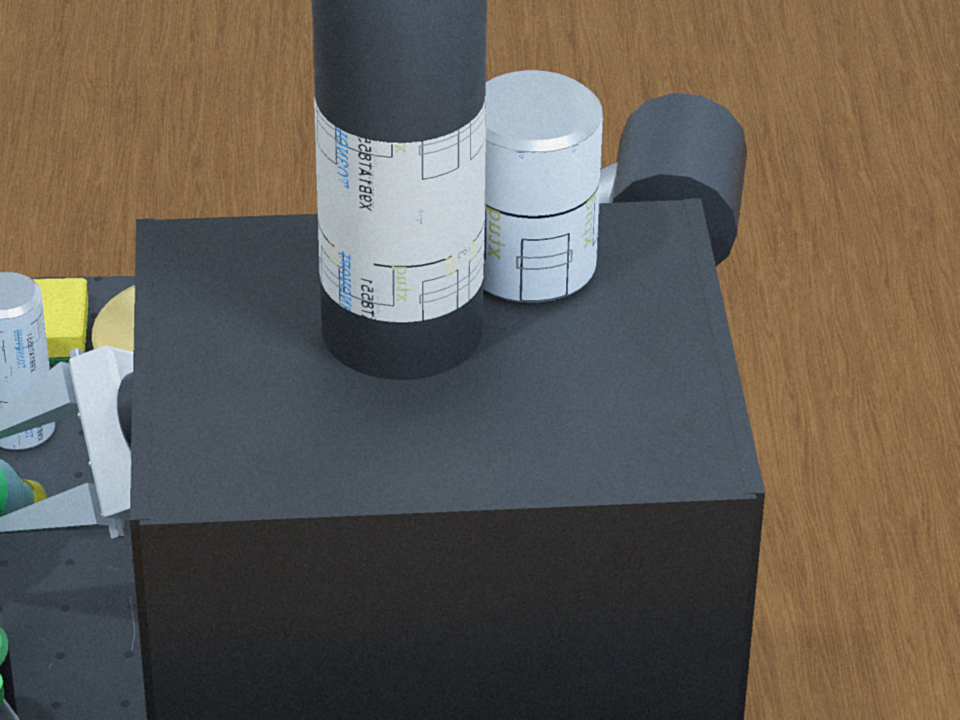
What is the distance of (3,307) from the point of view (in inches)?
86.03

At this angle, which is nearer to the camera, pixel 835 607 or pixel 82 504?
pixel 82 504

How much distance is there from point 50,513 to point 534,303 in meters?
0.48

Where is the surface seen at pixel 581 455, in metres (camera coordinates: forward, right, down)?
(1.574, 0.053, 0.050)

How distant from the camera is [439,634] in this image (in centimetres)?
159.5

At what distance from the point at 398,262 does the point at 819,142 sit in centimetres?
261.1

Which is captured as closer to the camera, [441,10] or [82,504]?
[441,10]

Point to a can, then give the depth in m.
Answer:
(540, 186), 1.615 m

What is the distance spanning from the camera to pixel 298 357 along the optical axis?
64.30 inches

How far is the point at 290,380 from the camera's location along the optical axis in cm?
161.8

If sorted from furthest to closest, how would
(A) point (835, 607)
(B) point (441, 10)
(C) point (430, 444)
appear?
1. (A) point (835, 607)
2. (C) point (430, 444)
3. (B) point (441, 10)

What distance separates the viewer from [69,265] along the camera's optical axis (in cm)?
389.3

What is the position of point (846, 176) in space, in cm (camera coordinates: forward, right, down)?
(405.9, 49.1, -24.6)

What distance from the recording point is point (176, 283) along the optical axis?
5.518 ft

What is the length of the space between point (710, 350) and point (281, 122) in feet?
8.38

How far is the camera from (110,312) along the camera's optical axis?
92.99 inches

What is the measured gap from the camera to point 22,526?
2026mm

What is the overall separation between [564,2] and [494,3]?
0.10 m
